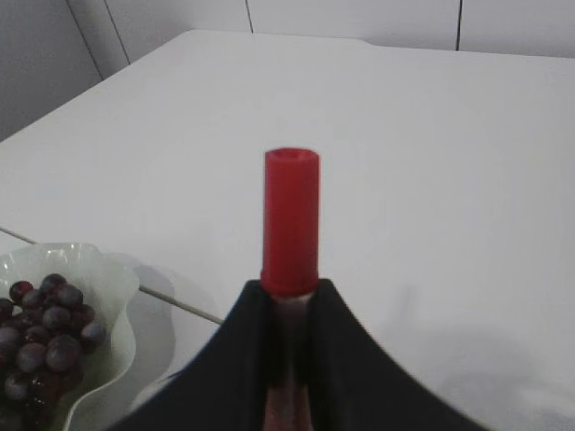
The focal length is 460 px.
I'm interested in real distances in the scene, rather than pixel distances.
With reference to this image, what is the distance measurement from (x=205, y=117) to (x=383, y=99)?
0.856ft

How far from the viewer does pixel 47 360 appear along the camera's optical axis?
11.99 inches

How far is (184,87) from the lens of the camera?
0.778 meters

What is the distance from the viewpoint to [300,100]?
674 mm

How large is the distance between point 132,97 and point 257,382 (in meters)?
0.779

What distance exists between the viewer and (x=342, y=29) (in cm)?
82.2

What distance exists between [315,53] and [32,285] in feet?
1.912

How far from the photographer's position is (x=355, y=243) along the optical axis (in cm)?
43.8

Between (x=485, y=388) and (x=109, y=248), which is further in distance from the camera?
(x=109, y=248)

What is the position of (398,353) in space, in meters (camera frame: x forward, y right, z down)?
(0.346, 0.082, 0.102)

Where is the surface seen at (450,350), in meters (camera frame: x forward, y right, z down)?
(0.340, 0.119, 0.098)

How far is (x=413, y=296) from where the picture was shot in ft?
1.250

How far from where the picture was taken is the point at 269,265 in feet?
0.343

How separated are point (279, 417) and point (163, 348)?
0.300 m

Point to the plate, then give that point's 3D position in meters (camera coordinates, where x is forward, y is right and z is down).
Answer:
[111,288], at (0.392, -0.148, 0.062)

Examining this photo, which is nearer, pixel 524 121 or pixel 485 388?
pixel 485 388

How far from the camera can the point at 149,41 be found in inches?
43.69

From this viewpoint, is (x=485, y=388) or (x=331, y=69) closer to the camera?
(x=485, y=388)
